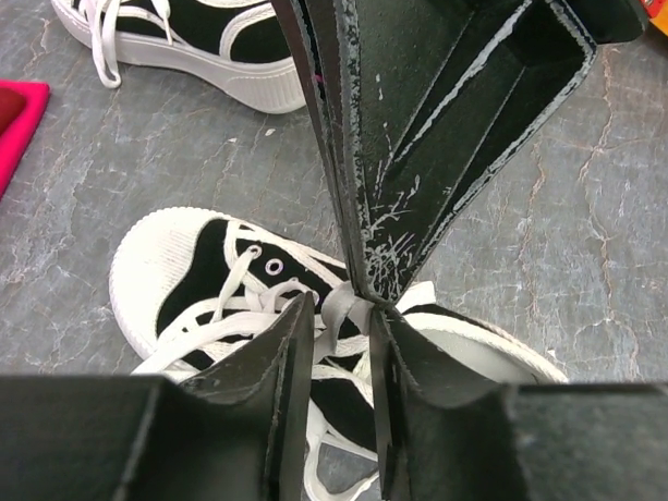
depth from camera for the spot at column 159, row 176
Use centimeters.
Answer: Approximately 30.1 cm.
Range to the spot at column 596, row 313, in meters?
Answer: Approximately 0.244 m.
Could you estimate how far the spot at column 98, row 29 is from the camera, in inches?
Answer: Approximately 12.1 in.
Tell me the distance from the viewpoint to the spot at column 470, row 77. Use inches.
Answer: Approximately 3.7 in.
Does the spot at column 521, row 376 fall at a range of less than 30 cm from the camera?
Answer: Yes.
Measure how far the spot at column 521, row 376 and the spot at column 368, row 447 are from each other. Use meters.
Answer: Approximately 0.078 m.
